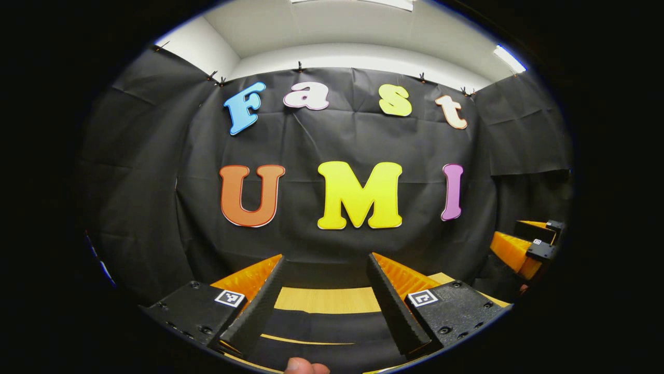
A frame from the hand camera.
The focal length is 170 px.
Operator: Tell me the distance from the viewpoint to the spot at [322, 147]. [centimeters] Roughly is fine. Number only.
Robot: 63
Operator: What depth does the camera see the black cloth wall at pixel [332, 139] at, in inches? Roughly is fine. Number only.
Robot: 25
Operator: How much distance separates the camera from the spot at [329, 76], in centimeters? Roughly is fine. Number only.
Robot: 66
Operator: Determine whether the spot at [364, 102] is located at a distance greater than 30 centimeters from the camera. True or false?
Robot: true
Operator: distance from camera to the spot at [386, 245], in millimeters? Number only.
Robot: 633
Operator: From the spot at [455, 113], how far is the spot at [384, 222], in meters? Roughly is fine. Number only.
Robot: 0.78
